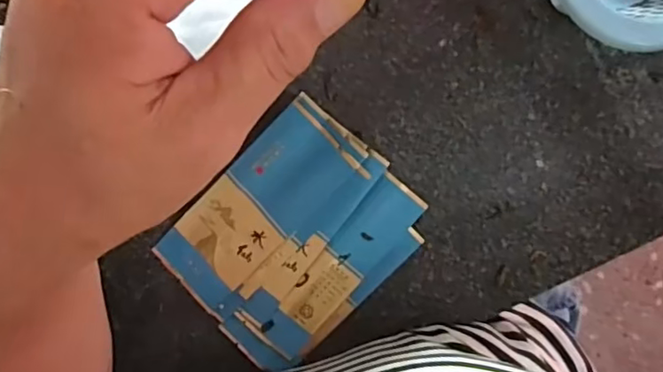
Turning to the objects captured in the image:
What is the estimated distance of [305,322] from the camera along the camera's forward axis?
372 millimetres

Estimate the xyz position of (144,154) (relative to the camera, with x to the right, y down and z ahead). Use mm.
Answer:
(-46, -8, 146)

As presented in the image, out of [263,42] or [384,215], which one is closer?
[263,42]

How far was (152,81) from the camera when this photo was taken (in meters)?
0.142

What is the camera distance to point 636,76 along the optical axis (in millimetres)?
385

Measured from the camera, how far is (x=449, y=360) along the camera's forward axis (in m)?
0.293

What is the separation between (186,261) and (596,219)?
0.869 ft

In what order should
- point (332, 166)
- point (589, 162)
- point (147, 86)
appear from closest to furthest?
1. point (147, 86)
2. point (332, 166)
3. point (589, 162)

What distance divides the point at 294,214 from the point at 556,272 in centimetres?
17.7

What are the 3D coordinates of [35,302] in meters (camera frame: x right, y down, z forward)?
(-0.094, 0.037, 0.189)

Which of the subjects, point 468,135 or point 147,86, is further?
point 468,135

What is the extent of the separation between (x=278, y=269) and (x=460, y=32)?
0.187 m

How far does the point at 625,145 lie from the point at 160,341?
324 mm

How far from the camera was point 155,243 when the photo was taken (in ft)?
1.211

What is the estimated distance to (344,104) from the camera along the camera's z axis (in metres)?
0.372

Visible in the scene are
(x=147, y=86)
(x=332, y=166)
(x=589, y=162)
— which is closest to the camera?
(x=147, y=86)

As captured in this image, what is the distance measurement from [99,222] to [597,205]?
1.084 ft

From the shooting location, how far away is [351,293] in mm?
373

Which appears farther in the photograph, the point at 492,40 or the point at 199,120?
the point at 492,40

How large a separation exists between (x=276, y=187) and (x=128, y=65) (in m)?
0.218

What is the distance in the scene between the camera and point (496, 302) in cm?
38.9

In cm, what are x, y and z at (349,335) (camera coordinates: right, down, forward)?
(1.2, 9.5, 38.0)

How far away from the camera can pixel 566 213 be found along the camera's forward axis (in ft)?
1.269
